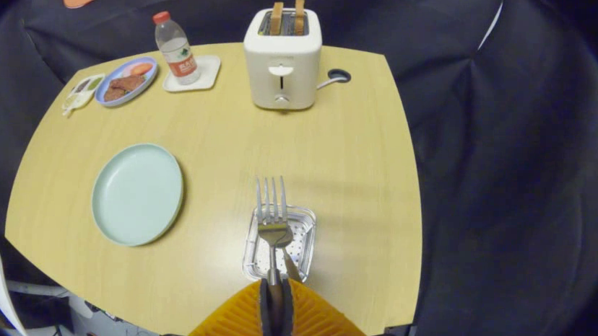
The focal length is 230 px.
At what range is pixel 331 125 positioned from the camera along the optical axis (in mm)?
451

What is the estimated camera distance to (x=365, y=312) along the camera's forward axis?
0.282 metres

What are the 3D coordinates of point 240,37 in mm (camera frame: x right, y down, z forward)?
(-184, -505, 642)

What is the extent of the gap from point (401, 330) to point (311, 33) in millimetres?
585

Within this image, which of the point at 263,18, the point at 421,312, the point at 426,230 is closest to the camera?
the point at 421,312

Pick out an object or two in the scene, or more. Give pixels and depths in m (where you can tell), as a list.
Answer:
- spoon (292,267)
- pale green plate (137,194): 0.346 m
- small white dish (81,93)
- white toaster (282,60): 0.323 m
- square wire cutlery holder (308,213)
- water bottle (175,50)

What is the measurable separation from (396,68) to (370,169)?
563 millimetres

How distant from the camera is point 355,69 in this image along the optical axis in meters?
0.548

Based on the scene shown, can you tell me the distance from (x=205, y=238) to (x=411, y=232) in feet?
1.130

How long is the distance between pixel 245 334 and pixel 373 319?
1.041 ft

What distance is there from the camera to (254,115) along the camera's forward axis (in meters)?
0.452

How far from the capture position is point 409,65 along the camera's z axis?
2.247 feet

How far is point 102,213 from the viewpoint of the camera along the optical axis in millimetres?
314

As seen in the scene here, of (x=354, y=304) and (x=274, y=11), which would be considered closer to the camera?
(x=354, y=304)

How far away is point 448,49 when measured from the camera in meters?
0.557

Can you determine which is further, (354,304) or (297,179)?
(297,179)

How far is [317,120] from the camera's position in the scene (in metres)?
0.455

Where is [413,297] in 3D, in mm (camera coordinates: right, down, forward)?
(200, 244, 296)
